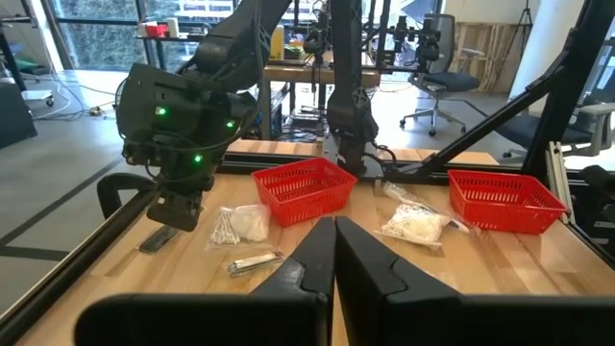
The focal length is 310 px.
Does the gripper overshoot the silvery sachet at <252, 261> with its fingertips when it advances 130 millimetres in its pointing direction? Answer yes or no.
No.
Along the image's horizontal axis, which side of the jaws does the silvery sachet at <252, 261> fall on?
left
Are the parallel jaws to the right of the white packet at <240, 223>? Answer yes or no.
Yes.
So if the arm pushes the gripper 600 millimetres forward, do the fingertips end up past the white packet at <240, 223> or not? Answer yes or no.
Yes.
